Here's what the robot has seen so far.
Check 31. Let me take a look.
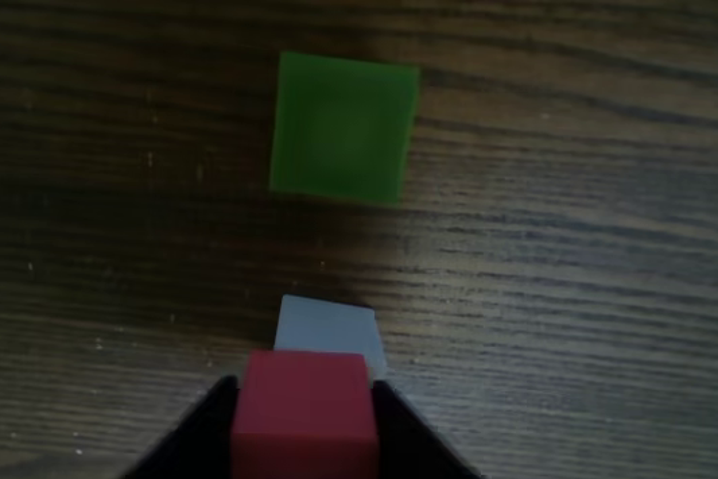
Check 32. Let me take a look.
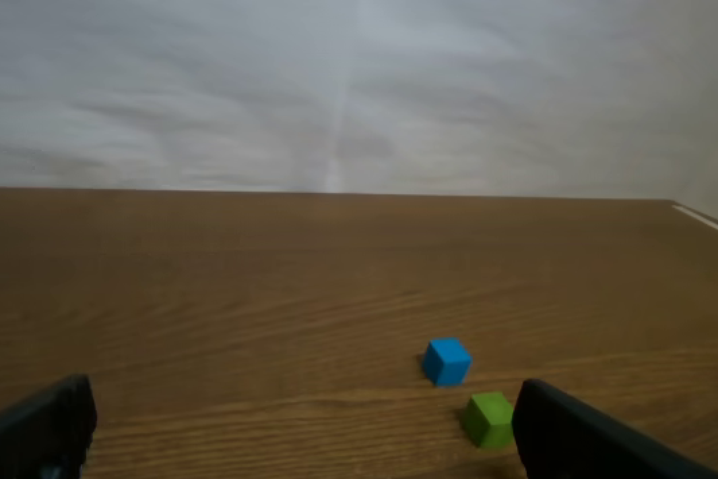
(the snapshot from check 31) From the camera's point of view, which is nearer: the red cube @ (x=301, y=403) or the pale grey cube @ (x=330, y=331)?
red cube
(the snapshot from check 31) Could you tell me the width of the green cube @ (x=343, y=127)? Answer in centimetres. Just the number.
2.5
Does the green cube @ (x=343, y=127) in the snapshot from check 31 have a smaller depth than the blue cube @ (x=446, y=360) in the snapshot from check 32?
yep
